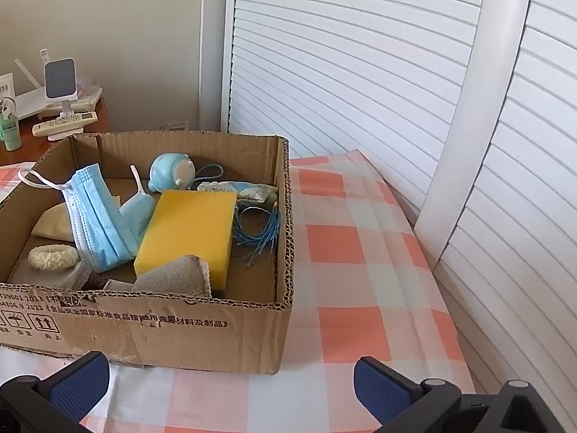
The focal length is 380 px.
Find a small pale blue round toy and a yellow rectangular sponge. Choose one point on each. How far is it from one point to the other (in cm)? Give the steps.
Small pale blue round toy: at (173, 170), depth ≈ 36.7 cm
Yellow rectangular sponge: at (190, 221), depth ≈ 30.6 cm
Gap in the image plane ≈ 6.4 cm
Depth gap = 36.7 - 30.6 = 6.1 cm
Total distance = √(gap in the image plane² + depth gap²) = √(6.4² + 6.1²) = 8.8 cm
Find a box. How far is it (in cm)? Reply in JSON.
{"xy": [238, 332], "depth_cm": 22.1}
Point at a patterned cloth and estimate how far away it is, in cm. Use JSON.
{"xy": [366, 293], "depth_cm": 32.1}
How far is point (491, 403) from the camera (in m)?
0.082
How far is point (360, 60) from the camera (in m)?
0.463
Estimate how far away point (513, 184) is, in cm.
27.2
